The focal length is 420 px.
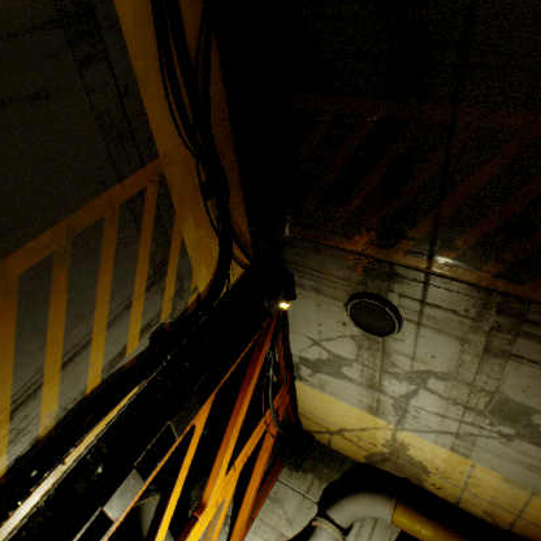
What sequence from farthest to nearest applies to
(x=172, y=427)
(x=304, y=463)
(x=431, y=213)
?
1. (x=304, y=463)
2. (x=172, y=427)
3. (x=431, y=213)

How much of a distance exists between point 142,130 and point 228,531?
841 cm

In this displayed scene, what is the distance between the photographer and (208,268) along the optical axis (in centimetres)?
488

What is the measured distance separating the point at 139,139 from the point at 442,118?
2.84 meters

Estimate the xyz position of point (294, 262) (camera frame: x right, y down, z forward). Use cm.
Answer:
(37, -16, 642)

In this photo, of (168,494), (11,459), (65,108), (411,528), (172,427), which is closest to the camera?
(65,108)

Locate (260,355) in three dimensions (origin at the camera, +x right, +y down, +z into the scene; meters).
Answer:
(-0.16, 1.36, 6.93)

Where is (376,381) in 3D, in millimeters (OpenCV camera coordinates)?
(1792, 1844, 7273)

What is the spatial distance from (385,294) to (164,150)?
3.62m

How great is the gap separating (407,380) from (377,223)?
2.97 meters

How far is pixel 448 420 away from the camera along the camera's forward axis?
6919 millimetres

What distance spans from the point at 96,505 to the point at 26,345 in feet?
7.32

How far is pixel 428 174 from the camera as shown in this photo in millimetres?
4390

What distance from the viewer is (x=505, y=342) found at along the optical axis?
5307 mm

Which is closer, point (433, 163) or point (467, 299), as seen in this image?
point (433, 163)

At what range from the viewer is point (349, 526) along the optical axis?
832 cm

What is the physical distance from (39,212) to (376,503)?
813 centimetres

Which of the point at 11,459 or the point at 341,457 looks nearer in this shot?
the point at 11,459

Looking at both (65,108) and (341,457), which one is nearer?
(65,108)

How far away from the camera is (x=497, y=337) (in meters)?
5.32

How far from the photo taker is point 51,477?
12.3 feet

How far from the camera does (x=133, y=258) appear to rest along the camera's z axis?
3792 mm

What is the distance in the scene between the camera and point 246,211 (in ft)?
17.2
